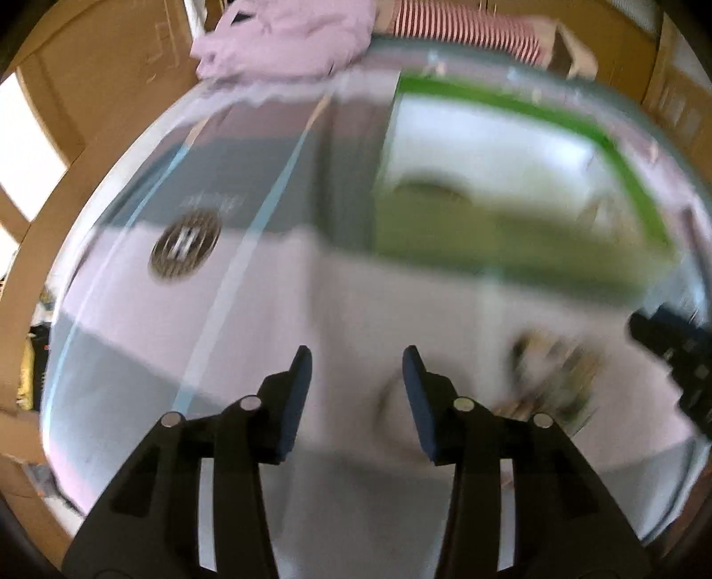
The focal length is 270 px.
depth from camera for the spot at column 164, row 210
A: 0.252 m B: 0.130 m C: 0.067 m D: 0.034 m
A
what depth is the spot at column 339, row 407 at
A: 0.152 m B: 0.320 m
A
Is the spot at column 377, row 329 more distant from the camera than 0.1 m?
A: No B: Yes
B
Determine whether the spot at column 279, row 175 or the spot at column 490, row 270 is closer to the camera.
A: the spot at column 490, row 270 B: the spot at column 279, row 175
A
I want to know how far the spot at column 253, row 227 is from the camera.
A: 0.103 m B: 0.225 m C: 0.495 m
B
